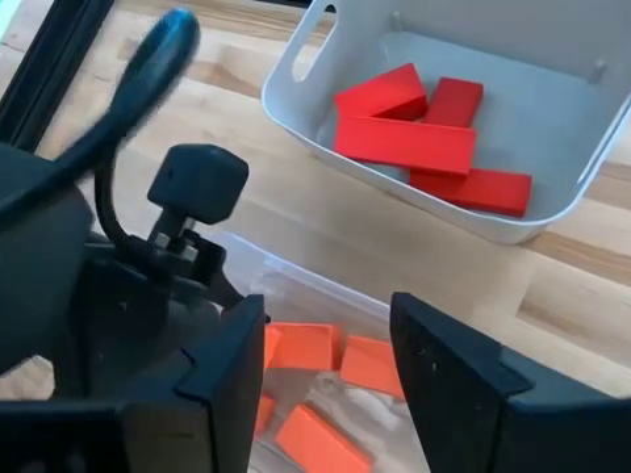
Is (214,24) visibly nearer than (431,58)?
No

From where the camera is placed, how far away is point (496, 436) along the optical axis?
62mm

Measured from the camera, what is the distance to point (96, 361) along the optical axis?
175 millimetres

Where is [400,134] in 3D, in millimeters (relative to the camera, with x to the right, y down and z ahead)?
(56, -68, 289)

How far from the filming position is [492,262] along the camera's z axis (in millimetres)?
292

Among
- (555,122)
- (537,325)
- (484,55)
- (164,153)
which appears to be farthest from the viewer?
(164,153)

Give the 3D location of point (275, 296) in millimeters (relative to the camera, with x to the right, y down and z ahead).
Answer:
(-32, 47, 335)

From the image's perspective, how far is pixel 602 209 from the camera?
280mm

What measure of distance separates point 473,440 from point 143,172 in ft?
1.344

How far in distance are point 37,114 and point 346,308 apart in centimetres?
43.0

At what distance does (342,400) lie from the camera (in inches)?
11.78

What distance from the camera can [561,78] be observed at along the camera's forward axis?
0.304 meters

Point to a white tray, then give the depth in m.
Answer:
(600,79), 0.289 m

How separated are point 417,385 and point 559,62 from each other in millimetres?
296

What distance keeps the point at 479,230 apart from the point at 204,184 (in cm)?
18.7

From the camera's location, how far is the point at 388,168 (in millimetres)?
334

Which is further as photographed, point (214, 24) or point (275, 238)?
point (214, 24)

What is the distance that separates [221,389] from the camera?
64 mm
